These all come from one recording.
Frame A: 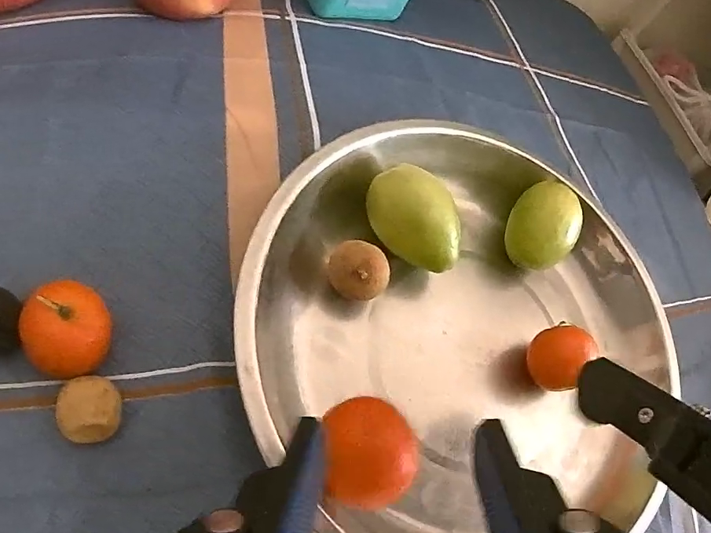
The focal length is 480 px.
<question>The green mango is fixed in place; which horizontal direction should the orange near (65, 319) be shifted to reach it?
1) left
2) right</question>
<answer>2</answer>
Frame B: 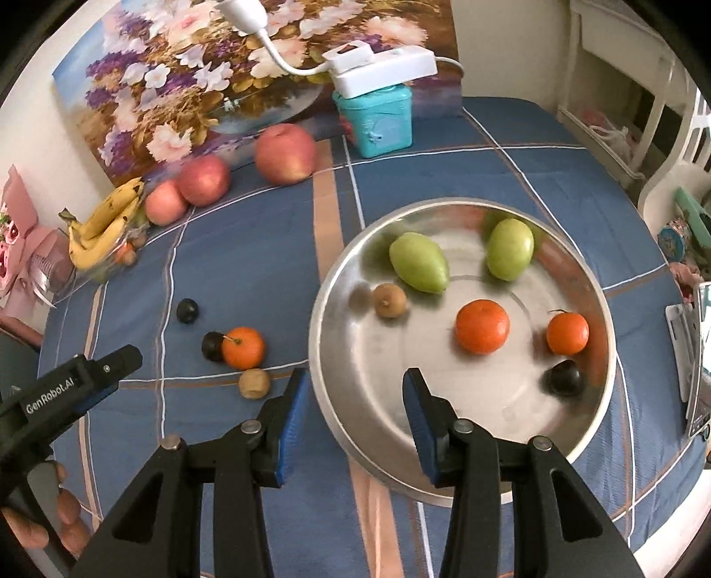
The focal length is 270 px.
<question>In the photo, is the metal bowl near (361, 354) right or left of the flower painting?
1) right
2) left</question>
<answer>1</answer>
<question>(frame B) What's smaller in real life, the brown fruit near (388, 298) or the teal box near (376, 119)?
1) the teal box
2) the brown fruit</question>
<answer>2</answer>
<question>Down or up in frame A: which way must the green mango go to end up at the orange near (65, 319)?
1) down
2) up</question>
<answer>1</answer>
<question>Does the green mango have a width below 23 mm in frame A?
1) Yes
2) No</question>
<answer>2</answer>
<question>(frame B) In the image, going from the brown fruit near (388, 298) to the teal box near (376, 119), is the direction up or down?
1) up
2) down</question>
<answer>1</answer>
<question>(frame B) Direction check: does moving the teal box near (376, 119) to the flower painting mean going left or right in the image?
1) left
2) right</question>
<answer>1</answer>
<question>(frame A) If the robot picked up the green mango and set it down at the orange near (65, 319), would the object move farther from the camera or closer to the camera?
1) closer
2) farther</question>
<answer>1</answer>
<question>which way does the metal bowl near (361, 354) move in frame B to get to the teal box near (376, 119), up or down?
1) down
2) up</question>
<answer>2</answer>
